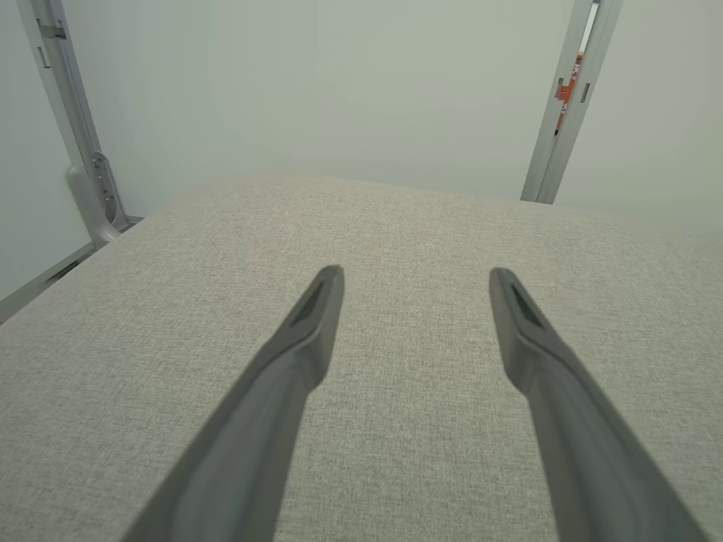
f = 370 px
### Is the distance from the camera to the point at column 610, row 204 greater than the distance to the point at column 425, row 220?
Yes.

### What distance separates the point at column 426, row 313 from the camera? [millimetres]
274

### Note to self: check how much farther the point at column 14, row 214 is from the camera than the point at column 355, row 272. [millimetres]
390

